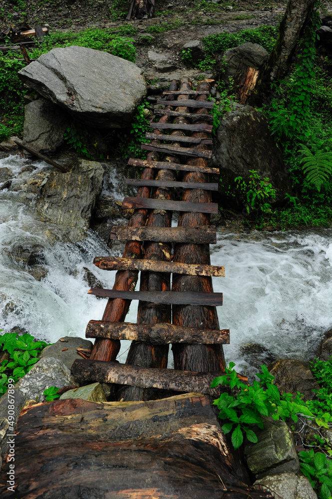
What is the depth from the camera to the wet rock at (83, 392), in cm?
229.3
